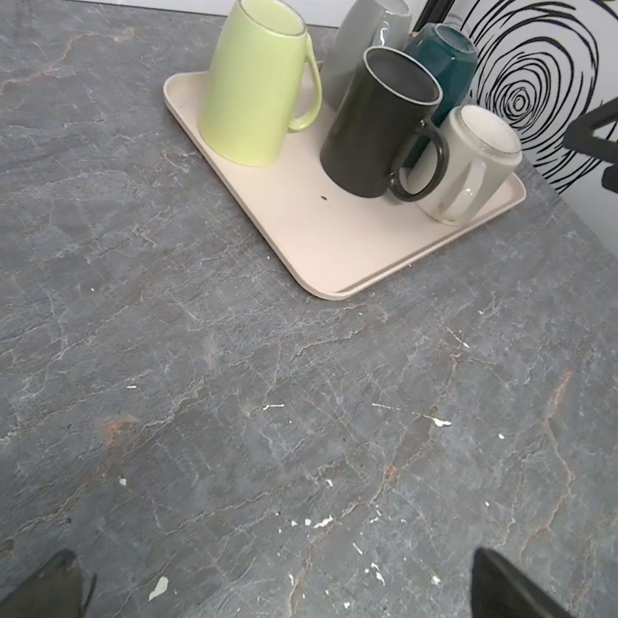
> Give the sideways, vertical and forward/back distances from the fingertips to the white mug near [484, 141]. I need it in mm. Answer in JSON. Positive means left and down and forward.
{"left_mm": -192, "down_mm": -57, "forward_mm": 360}
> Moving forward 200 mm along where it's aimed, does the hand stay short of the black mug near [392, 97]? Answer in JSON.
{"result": true}
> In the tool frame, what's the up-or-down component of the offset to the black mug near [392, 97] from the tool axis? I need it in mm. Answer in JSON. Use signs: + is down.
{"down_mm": -92}
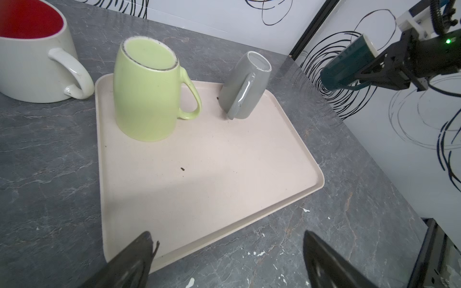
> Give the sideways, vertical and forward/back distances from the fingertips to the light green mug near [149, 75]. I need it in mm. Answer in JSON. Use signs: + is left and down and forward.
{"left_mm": 83, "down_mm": -73, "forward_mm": 119}
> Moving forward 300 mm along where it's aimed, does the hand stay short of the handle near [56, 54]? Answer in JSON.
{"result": false}
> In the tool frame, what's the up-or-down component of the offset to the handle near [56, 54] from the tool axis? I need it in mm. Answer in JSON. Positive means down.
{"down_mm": -92}
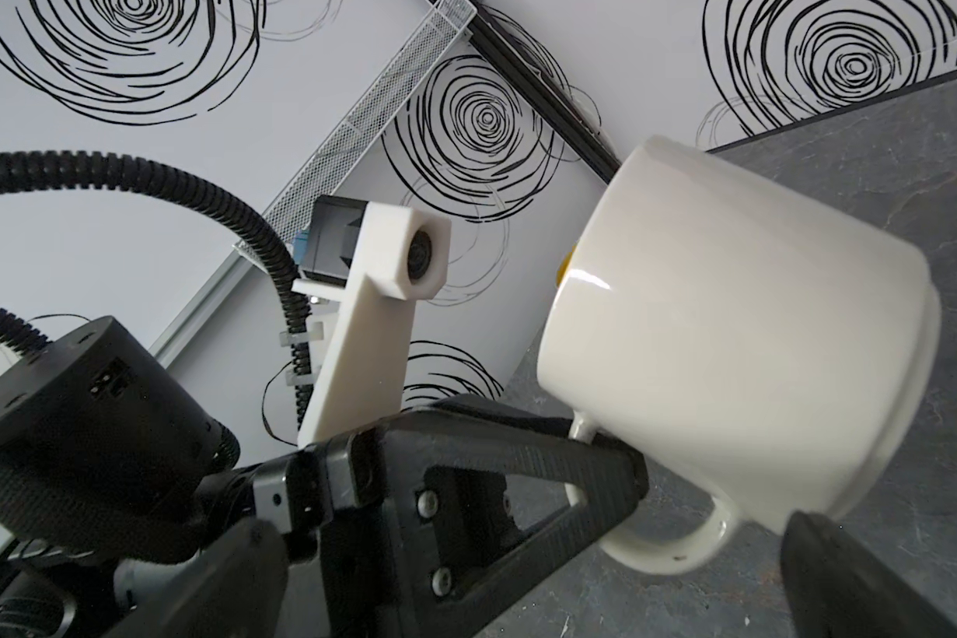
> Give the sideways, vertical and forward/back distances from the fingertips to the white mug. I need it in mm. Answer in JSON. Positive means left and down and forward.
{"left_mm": -47, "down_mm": -18, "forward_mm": 35}
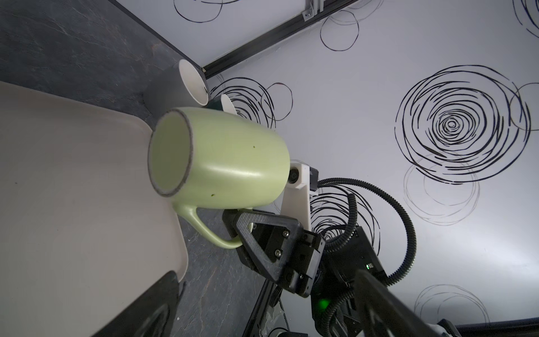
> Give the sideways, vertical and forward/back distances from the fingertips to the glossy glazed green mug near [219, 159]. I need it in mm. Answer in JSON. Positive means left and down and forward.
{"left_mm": 32, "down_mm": -38, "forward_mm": 52}
